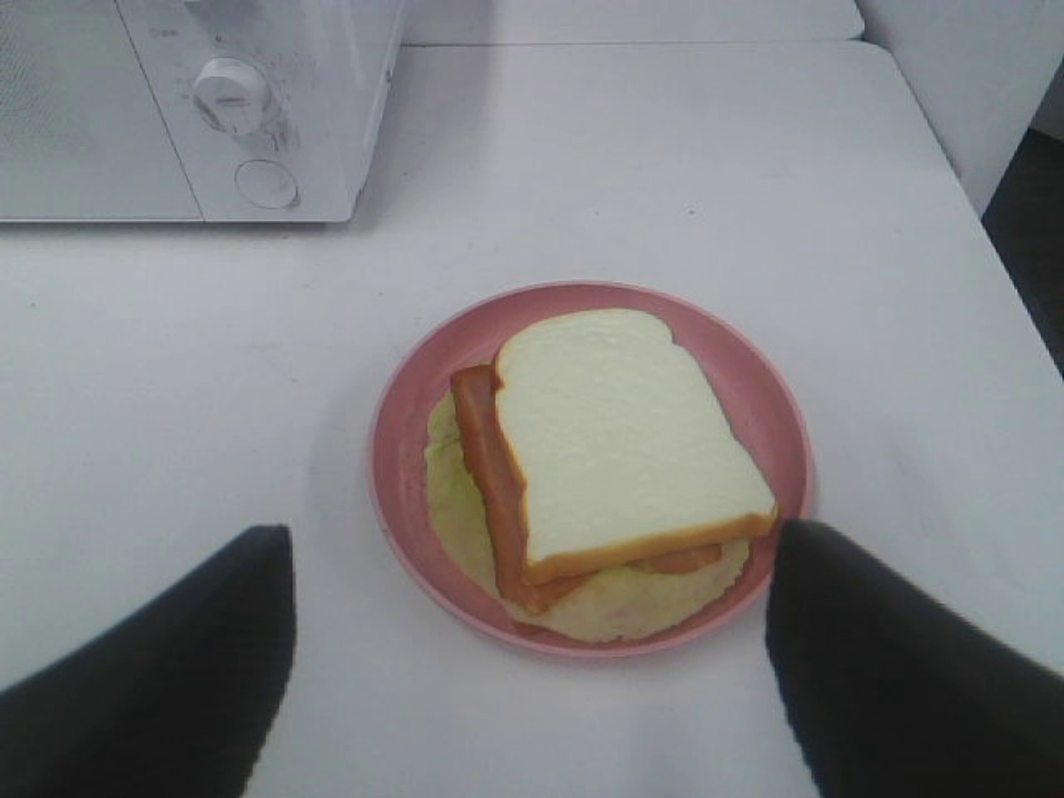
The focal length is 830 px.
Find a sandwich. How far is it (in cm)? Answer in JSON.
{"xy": [624, 439], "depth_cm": 37.1}
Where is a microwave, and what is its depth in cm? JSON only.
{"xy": [251, 100], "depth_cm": 44.1}
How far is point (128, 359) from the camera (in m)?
0.47
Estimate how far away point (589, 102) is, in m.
0.64
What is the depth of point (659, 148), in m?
0.60
